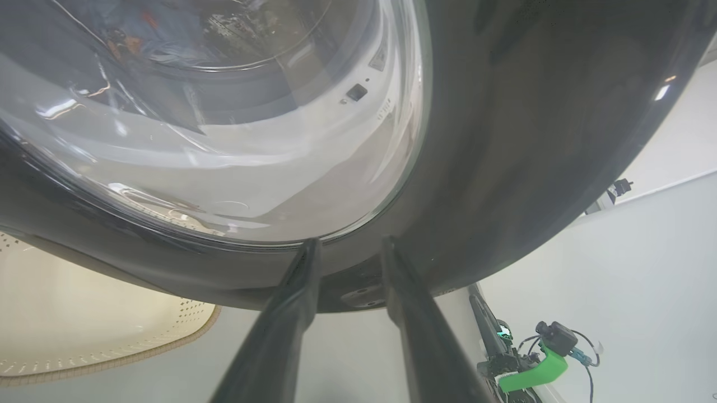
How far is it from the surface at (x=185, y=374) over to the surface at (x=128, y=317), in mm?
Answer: 140 millimetres
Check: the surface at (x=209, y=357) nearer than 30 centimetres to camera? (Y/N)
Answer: N
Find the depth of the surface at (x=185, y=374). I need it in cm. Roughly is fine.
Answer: 46 centimetres
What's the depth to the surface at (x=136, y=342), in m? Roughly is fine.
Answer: 0.45 metres
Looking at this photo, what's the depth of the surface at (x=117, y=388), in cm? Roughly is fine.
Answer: 40 centimetres
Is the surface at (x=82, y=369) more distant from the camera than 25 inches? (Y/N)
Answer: N
